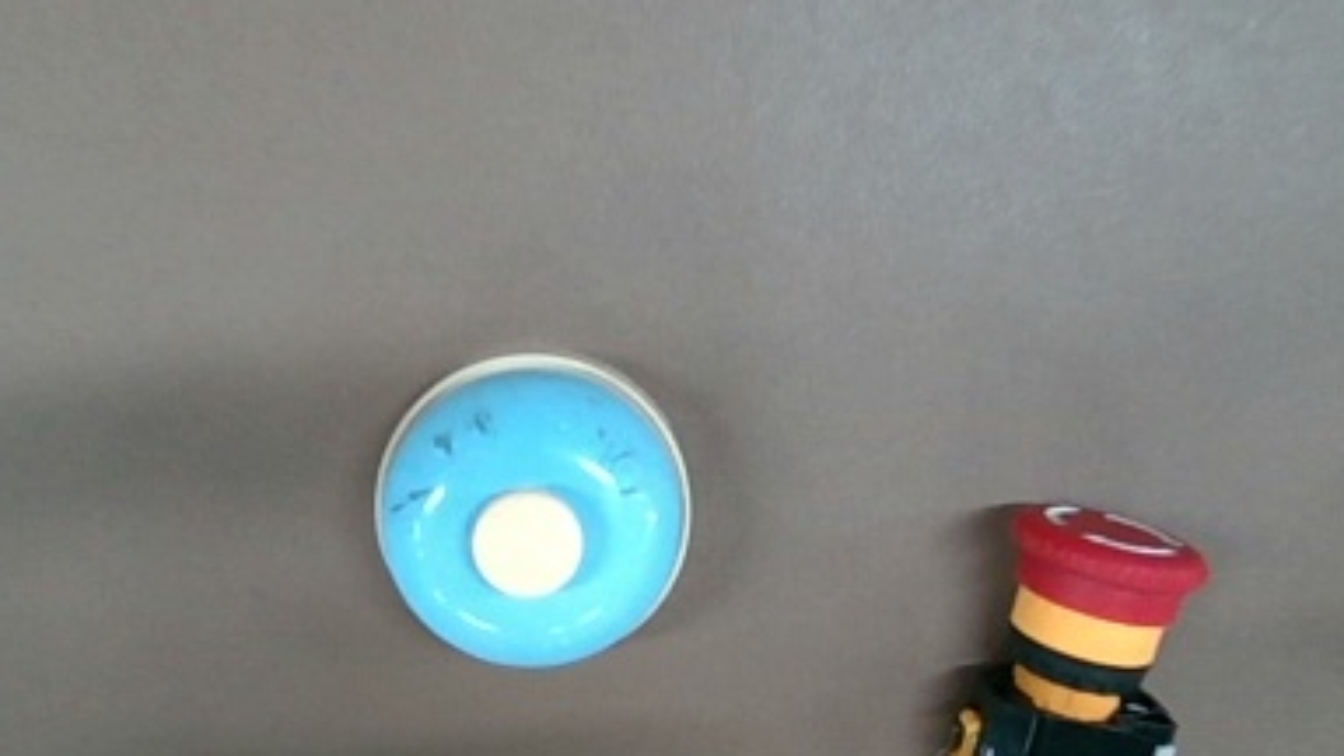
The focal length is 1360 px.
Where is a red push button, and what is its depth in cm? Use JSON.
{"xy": [1072, 705], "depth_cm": 26.6}
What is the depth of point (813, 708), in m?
0.293
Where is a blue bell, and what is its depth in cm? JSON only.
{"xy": [530, 516], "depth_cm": 24.4}
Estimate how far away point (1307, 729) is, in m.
0.296
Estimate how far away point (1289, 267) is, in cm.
27.7
